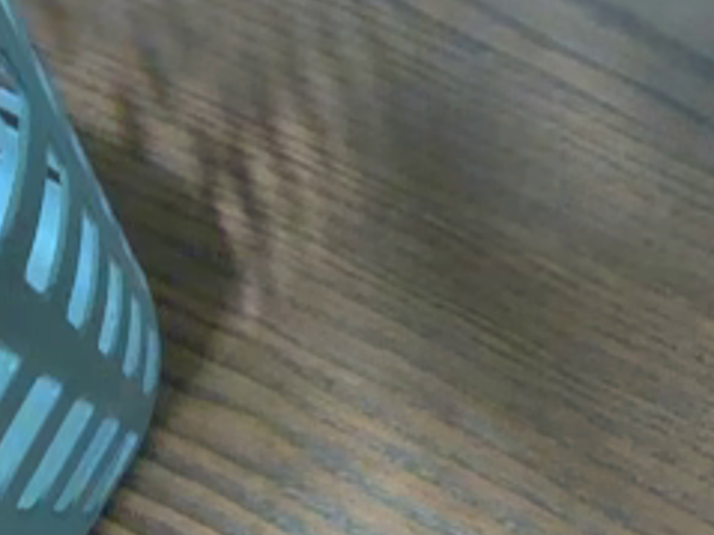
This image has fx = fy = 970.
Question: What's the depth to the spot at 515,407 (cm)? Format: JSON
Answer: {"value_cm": 28.1}

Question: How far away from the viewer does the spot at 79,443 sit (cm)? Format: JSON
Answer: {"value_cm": 20.1}

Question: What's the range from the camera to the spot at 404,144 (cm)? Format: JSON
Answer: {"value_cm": 31.1}

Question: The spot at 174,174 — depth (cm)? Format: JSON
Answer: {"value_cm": 31.3}

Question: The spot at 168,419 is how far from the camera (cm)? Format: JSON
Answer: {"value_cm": 28.8}

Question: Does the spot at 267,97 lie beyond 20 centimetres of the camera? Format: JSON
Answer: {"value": true}

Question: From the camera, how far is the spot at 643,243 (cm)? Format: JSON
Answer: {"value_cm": 29.4}

